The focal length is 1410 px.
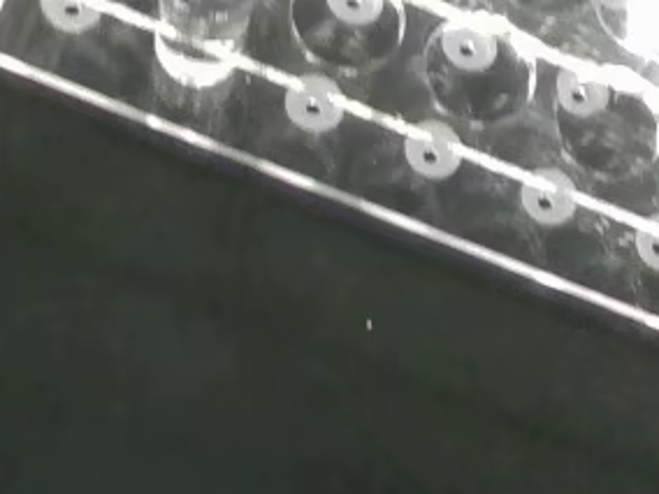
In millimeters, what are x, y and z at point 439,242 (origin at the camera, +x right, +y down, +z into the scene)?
(21, -1, 269)

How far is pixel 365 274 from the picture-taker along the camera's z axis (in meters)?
0.264

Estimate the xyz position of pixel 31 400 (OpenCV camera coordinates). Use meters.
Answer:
(-0.052, 0.027, 0.244)

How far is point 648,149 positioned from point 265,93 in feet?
0.237

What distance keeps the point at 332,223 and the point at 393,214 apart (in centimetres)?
1.2

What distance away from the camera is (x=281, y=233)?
0.264 metres

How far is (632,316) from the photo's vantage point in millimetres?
271

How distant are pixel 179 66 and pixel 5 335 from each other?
0.197 feet

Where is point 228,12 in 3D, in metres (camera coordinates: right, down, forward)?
(-0.017, -0.038, 0.238)

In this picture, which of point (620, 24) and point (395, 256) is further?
point (395, 256)

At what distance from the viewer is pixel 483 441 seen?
25.7cm

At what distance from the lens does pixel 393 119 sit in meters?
0.240

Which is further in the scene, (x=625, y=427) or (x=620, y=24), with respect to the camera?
(x=625, y=427)

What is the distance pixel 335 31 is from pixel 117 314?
6.3cm

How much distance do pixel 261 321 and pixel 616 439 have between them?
0.070 m

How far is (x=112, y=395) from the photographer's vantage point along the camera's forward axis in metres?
0.247

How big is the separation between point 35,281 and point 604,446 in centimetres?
10.8

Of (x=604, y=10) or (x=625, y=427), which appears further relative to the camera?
(x=625, y=427)

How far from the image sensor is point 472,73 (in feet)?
0.779

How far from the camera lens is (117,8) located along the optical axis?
0.242m

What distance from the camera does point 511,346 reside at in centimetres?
26.5
